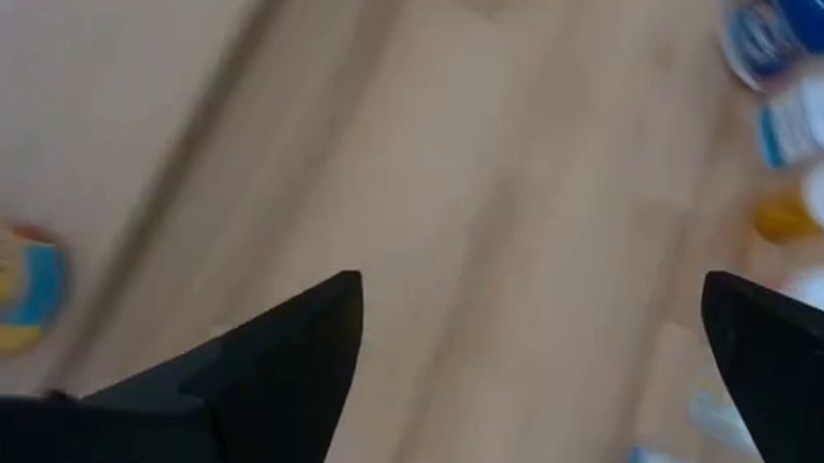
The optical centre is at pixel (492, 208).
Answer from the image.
> Starting at the gripper's fingertips, how far do you go along each camera axis (x right, y down, z forward) to get to the blue bottle? Answer in centimetres as x, y, z.
[18.6, -14.5, 23.8]
